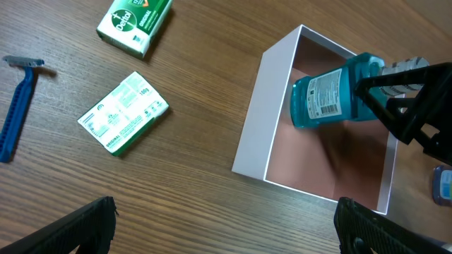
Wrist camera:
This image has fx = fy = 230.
> how far left-right is the blue razor at [21, 101] relative to the hand
No need to be exact.
Estimate: 22 cm left.
> Ignoring left-right and up-down, how far ahead of the fingers along the gripper's pointing direction is the bottle at [325, 103]? No need to be exact.
About 20 cm along the axis.
> How far does the TCP still need to travel forward to reach the level of the blue razor at [21, 101]? No need to be exact.
Approximately 16 cm.
